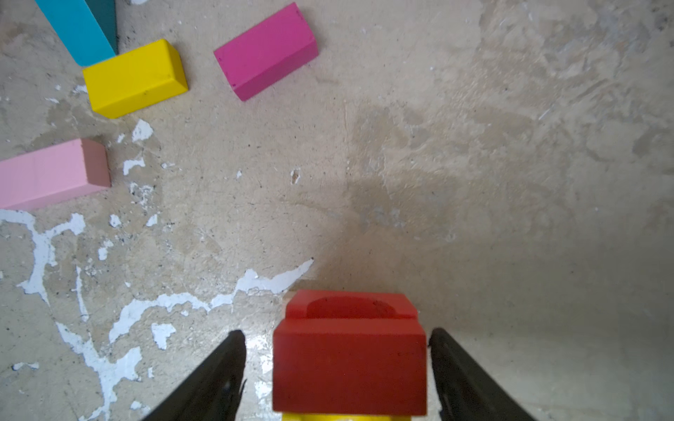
**Question:** For the fingertips to meet the red block at pixel (349, 339), what sideways, vertical and forward/back shift is required, in centimeters? Reply in plain English.
**Answer:** I can touch the red block at pixel (349, 339) with my fingertips by moving 0.6 cm right, 0.5 cm up and 0.1 cm back.

**Question:** Check whether the yellow block at pixel (137, 79) lies right of the TCP. Write 1 for yes and 0 for no.
**Answer:** 0

**Question:** Estimate the camera's range to the magenta block at pixel (277, 46). Answer in centimeters. Reply in plain English.
**Answer:** The depth of the magenta block at pixel (277, 46) is 14.9 cm.

**Question:** gripper has to go right for the magenta block at pixel (277, 46)? Write 1 for yes and 0 for no.
**Answer:** 0

**Question:** 20 cm forward along the gripper axis — would that still leave it short of the yellow block at pixel (137, 79)? Write 1 for yes and 0 for no.
**Answer:** 0

